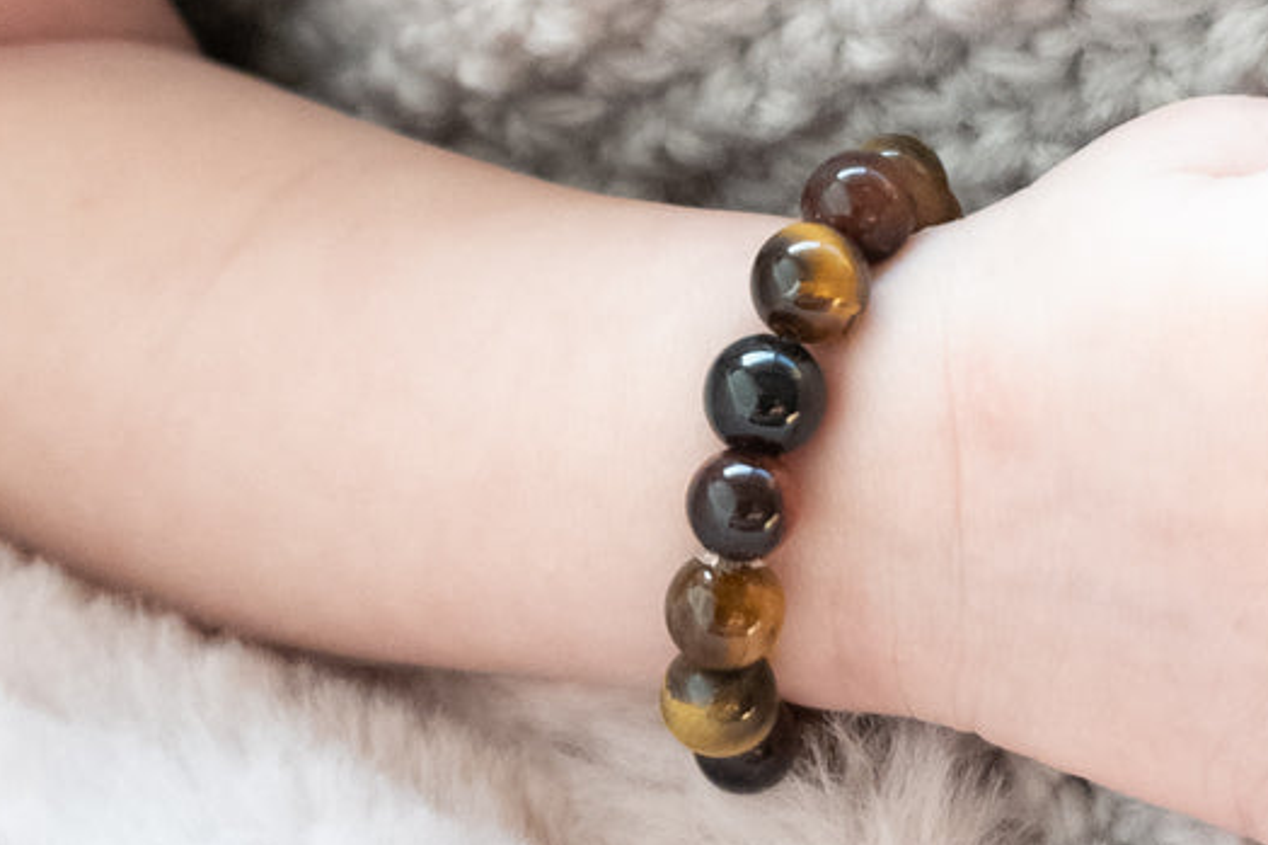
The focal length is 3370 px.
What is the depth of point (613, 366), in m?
0.238
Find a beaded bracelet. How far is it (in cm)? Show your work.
Location: (763, 434)
Opposite edges: (700, 766), (872, 136)
Size in pixels = sqrt((872 - 700)^2 + (766 - 136)^2) = 653 px
Actual size ≈ 4.4 cm
Depth = focal length * actual size / size in pixels = 3370 * 4.4 / 653 = 22.7 cm
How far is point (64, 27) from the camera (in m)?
0.265
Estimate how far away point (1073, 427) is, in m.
0.223
